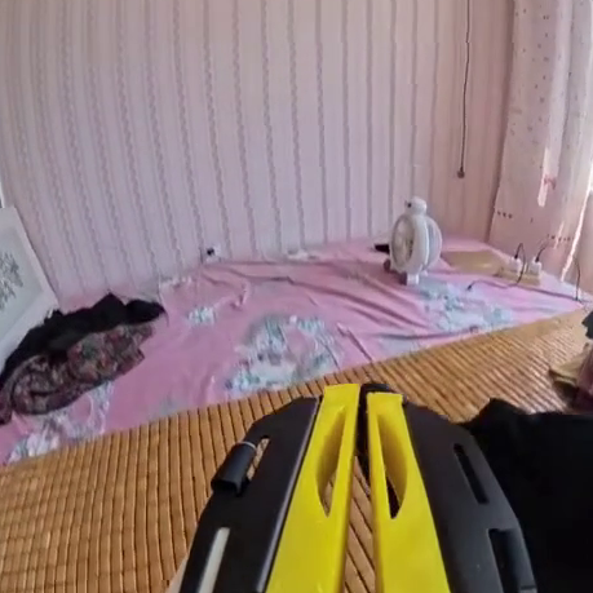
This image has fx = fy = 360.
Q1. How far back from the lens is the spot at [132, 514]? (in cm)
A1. 52.7

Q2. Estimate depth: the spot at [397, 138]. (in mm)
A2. 1836

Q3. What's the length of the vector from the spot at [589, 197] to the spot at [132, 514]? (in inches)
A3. 88.0

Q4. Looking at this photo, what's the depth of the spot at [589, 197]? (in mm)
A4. 1486

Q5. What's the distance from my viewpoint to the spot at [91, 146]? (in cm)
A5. 148.0

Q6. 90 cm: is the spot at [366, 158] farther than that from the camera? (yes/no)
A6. yes

